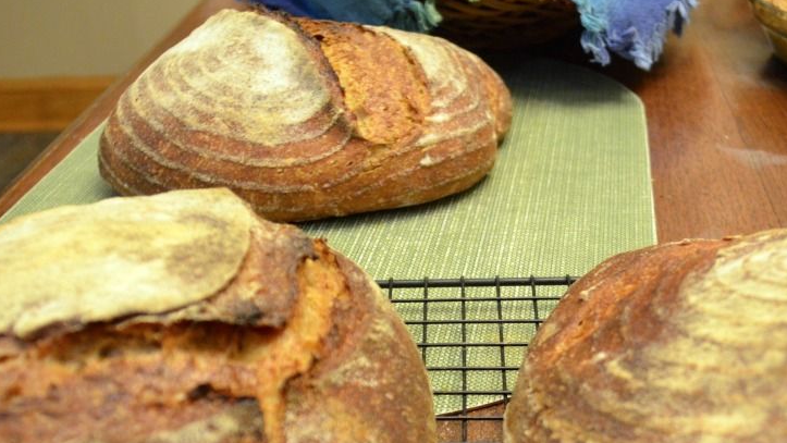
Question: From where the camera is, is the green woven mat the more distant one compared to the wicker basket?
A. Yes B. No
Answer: B. No

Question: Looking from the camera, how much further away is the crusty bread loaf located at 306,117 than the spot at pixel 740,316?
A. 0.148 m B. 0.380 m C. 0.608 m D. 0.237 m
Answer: D. 0.237 m

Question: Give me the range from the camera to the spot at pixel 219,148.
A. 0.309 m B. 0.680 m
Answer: B. 0.680 m

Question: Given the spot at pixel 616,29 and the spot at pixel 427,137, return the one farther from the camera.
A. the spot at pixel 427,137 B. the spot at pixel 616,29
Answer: B. the spot at pixel 616,29

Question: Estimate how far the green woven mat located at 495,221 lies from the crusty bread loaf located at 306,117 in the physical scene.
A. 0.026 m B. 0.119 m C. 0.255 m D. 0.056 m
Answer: B. 0.119 m

